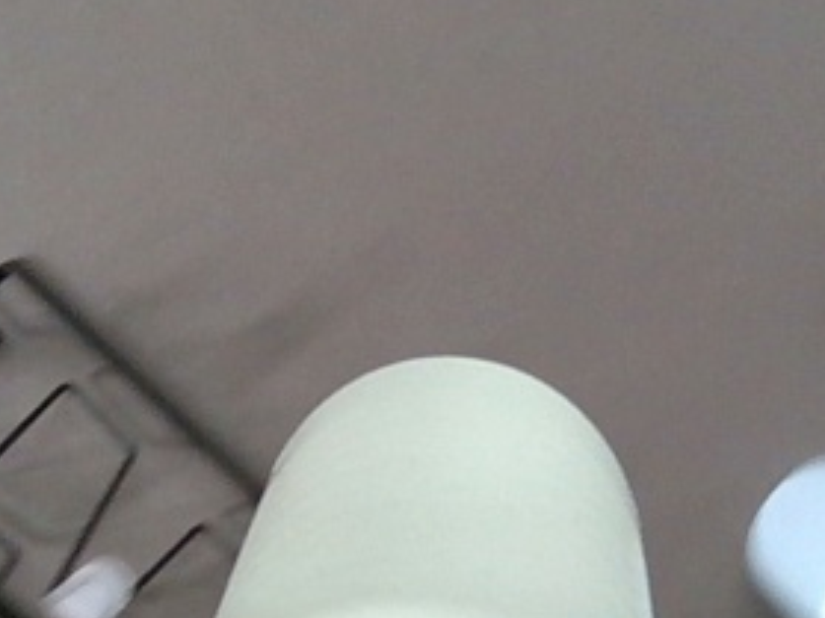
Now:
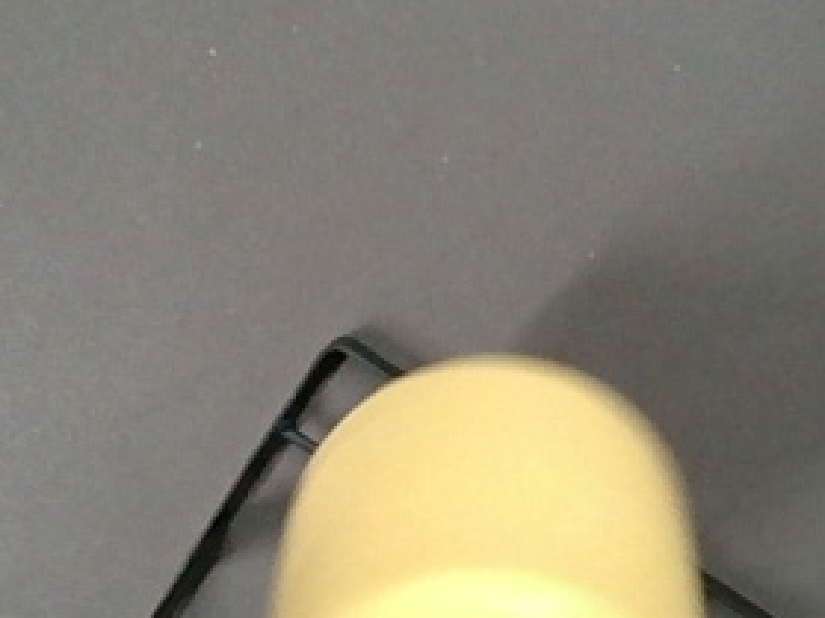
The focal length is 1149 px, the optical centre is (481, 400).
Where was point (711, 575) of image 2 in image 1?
[203, 436]
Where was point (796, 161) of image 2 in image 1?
[282, 217]
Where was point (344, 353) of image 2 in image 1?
[10, 271]
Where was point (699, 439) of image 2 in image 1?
[207, 359]
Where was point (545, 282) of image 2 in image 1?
[131, 254]
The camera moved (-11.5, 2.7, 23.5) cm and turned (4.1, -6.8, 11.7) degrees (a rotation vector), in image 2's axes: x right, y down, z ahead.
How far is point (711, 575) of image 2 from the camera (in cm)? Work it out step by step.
Match in image 1: (203, 436)
Lens distortion: small
Without the rotation = (203, 436) rotated by (-4.1, 6.8, -11.7) degrees = (363, 558)
Shift in x = 363 - 711 = -348 px
Pixels from centre = 363 - 481 = -118 px
Depth = (focal length · move right - pixels from centre · move ahead) / shift = (1149 · (-11.5) - (-118) · 23.5) / (-348) = (-13213.5 - (-2773)) / (-348) = -10440.5 / (-348) = 30.0 cm
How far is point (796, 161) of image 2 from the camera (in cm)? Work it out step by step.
Match in image 1: (282, 217)
Lens distortion: small
Without the rotation = (282, 217) rotated by (-4.1, 6.8, -11.7) degrees = (397, 331)
Shift in x = 397 - 796 = -399 px
Pixels from centre = 397 - 481 = -84 px
Depth = (focal length · move right - pixels from centre · move ahead) / shift = (1149 · (-11.5) - (-84) · 23.5) / (-399) = (-13213.5 - (-1974)) / (-399) = -11239.5 / (-399) = 28.2 cm
